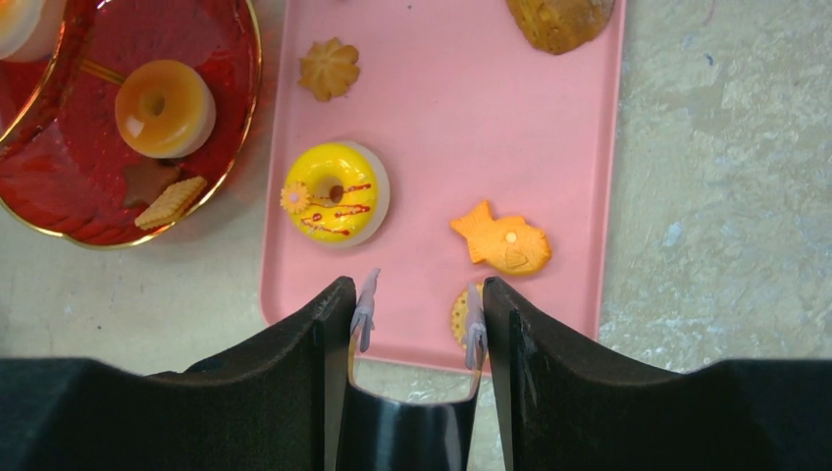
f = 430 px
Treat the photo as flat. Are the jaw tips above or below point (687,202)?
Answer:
Below.
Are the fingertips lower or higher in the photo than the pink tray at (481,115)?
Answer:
Lower.
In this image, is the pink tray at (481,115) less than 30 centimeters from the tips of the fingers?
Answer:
Yes.
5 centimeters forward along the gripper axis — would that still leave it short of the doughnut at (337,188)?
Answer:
Yes.
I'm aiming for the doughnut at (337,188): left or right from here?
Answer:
Left.
